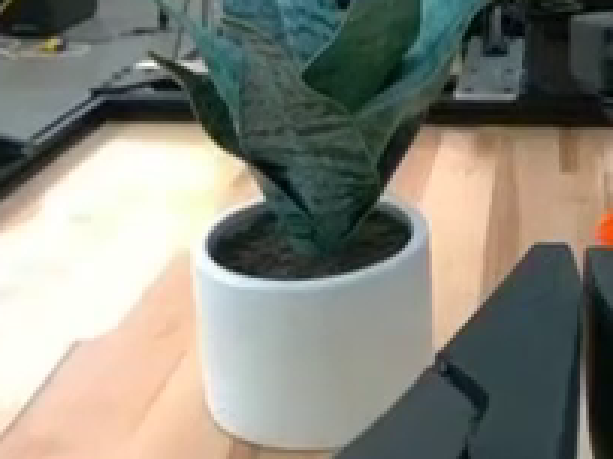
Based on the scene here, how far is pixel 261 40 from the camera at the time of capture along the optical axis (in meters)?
0.350

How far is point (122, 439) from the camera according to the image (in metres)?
0.429

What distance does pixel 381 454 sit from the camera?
6.4cm

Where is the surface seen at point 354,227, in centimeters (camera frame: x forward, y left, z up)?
(40.5, -2.1, 0.1)

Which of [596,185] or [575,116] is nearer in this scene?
[596,185]

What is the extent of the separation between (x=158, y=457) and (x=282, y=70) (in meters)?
0.165

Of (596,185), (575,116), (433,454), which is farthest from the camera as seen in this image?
(575,116)

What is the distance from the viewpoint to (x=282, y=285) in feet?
1.256

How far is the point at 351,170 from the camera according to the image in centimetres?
37.7

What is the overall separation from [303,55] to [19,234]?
0.997ft

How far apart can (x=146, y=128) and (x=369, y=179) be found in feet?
1.385

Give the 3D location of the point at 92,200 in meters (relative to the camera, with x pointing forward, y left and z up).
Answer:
(0.656, 0.132, 0.020)

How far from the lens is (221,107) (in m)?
0.381

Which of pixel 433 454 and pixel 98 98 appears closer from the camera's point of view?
pixel 433 454

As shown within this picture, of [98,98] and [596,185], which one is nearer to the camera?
[596,185]

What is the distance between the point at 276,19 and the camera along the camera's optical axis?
14.83 inches

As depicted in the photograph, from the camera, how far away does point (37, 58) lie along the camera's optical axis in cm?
372.0

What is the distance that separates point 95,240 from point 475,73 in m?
0.333

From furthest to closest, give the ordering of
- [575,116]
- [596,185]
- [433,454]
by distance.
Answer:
1. [575,116]
2. [596,185]
3. [433,454]

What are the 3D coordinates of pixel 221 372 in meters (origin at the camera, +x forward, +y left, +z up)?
(0.417, 0.032, -0.057)

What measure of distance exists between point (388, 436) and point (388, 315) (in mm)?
333

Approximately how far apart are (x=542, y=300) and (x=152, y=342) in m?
0.417

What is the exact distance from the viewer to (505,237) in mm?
554
